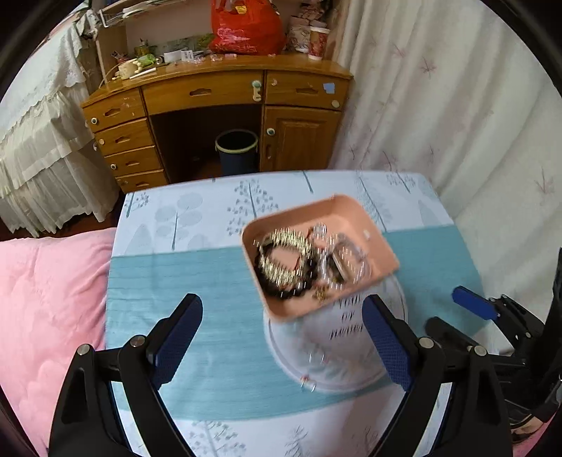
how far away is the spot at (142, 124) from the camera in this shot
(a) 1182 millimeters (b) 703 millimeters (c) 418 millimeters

b

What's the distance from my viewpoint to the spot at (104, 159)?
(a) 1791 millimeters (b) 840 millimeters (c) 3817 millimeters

b

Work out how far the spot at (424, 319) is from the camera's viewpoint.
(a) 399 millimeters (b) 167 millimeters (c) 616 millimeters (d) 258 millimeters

d

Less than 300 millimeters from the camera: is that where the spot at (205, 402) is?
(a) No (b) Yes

b

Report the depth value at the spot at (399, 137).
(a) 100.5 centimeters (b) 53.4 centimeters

b

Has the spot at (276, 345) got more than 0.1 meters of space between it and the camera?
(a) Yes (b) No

a

